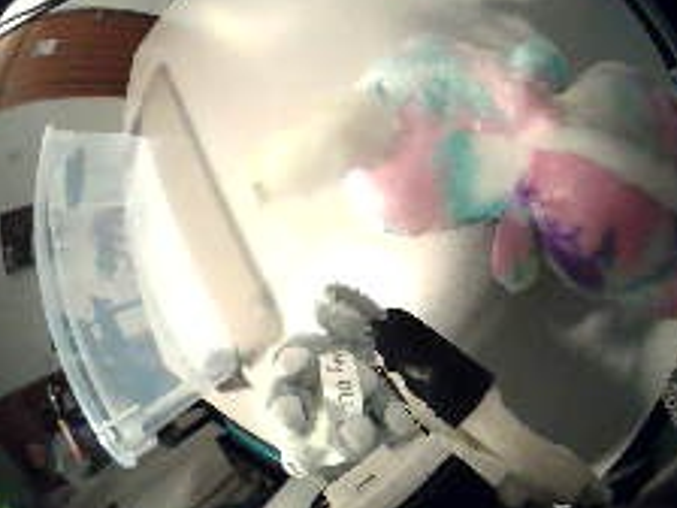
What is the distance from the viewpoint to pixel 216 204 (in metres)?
0.214

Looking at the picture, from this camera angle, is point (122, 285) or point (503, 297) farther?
point (122, 285)

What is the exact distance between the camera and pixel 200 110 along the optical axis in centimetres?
20.6

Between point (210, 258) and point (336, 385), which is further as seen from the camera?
point (210, 258)

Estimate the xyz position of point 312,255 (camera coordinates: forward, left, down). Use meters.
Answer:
(0.169, 0.019, 0.001)

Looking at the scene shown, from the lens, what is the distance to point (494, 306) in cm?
11.5

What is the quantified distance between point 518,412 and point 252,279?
24.8 centimetres

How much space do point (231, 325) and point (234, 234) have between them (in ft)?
0.360

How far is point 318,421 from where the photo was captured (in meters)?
0.104

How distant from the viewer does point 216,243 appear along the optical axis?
226 mm

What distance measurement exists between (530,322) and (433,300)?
6.1 cm

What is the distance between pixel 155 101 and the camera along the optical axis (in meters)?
0.263

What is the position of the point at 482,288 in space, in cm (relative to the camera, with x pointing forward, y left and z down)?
(11.8, -8.3, 1.9)

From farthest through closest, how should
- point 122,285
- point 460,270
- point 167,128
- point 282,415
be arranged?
point 167,128 → point 122,285 → point 460,270 → point 282,415

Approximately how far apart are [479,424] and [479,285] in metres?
0.113

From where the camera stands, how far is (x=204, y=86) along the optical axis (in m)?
0.199

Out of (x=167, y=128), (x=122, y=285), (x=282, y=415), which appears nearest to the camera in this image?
(x=282, y=415)

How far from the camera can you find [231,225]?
0.209m

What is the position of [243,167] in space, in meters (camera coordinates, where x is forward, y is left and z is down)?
(0.188, 0.084, -0.078)

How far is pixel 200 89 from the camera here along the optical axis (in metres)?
0.202

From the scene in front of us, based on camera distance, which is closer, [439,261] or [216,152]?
[439,261]

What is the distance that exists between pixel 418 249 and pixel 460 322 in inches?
2.05

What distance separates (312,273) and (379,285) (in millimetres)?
53
